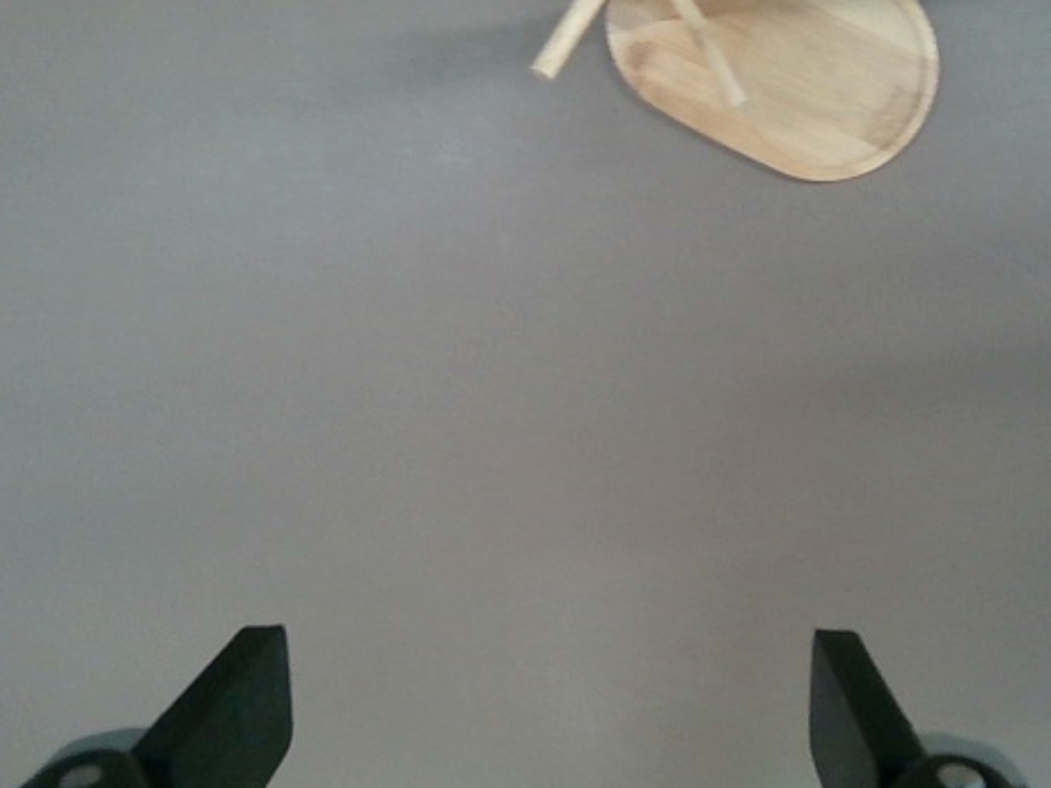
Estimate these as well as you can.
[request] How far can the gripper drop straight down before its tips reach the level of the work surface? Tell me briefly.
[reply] The drop is 0.467 m.
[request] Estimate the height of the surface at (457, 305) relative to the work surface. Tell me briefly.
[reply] Its height is 0.000 m.
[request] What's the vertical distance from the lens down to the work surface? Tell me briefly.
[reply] It's 0.615 m up.
